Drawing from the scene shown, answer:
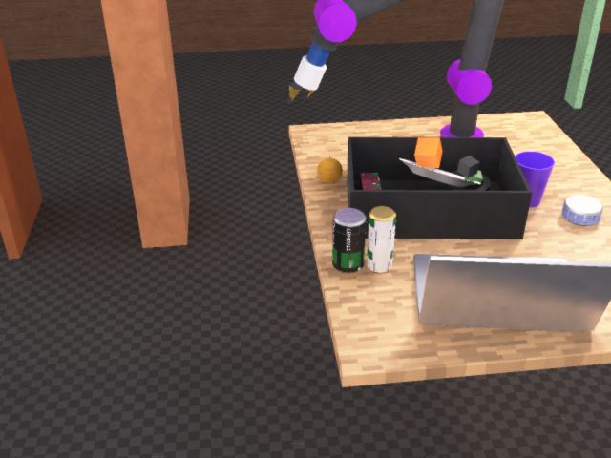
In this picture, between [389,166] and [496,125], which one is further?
[496,125]

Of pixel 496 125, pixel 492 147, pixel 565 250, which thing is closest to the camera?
pixel 565 250

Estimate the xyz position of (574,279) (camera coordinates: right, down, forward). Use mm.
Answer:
(446, 83, 1163)

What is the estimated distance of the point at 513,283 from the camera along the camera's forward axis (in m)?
1.186

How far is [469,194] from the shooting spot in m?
1.476

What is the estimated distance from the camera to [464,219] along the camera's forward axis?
1.512 metres

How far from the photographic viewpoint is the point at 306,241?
288.6 centimetres

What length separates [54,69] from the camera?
14.906 feet

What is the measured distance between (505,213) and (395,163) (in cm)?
33.1

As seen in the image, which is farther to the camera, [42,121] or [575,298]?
[42,121]

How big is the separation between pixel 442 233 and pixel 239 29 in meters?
3.553

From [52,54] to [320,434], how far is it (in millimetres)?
3614

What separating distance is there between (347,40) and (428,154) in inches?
135.53

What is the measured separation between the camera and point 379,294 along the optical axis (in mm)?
1384

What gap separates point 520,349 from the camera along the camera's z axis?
125.1 cm

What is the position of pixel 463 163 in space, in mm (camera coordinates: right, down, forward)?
(359, -148, 1592)

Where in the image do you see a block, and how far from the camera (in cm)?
(428,153), 160.7 cm

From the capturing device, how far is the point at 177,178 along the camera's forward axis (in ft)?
8.843
